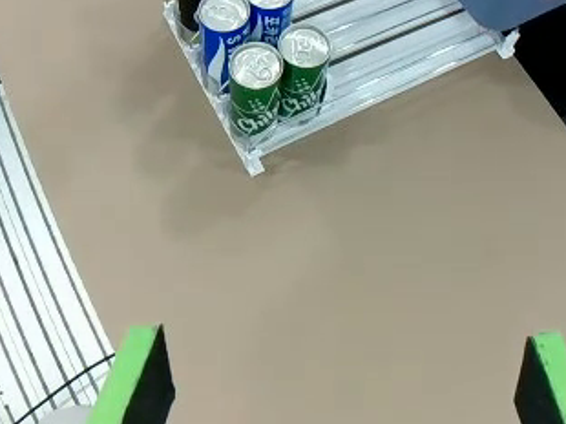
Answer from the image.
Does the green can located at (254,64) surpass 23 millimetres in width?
Yes
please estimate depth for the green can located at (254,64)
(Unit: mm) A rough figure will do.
~616 millimetres
